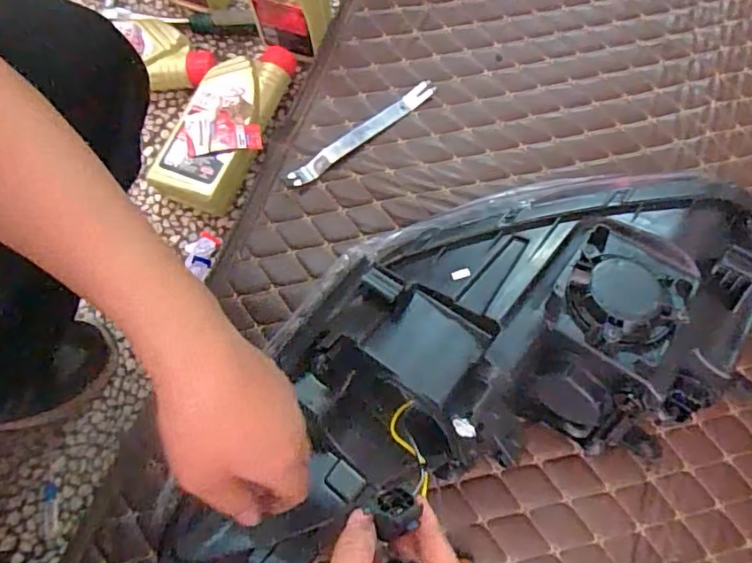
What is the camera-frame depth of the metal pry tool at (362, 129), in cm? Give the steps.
Opposite edges: (289, 186), (432, 85)
Actual size across the view ≈ 23.6 cm
Size in the image = sqrt((432 - 289)^2 + (186 - 85)^2) = 175 px
Focal length ≈ 570 px
Depth = focal length * actual size / size in the image = 570 * 23.6 / 175 = 76.9 cm
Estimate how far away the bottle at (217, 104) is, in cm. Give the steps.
Opposite edges: (270, 45), (188, 209)
Actual size across the view ≈ 24.0 cm
Size in the image = sqrt((270 - 188)^2 + (209 - 45)^2) = 183 px
Depth = focal length * actual size / size in the image = 570 * 24.0 / 183 = 74.8 cm
